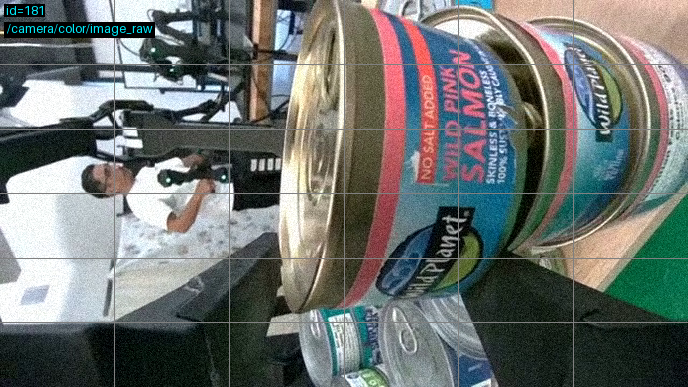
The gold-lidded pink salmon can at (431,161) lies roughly 0.047 m from the fingertips.
